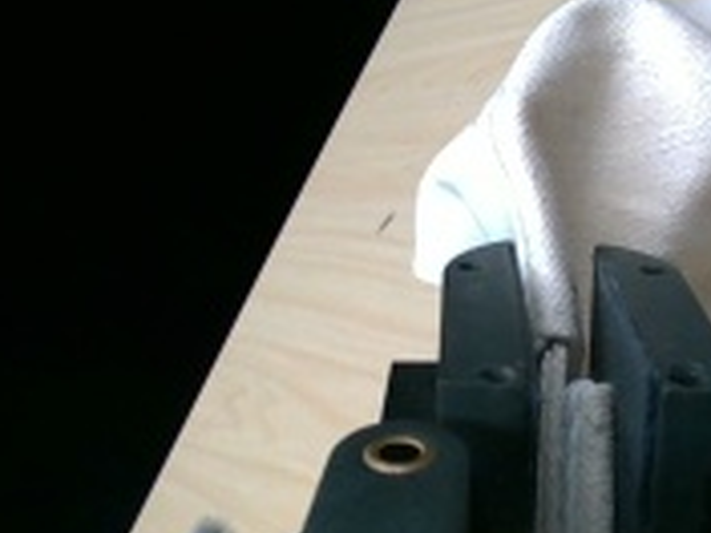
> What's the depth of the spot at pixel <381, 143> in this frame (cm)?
58.5 cm
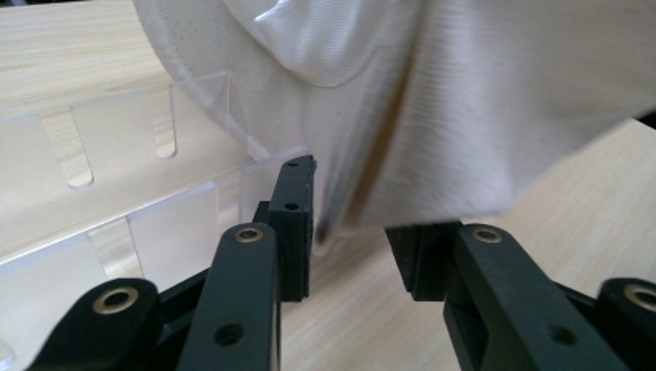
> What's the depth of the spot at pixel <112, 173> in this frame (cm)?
15.7 cm
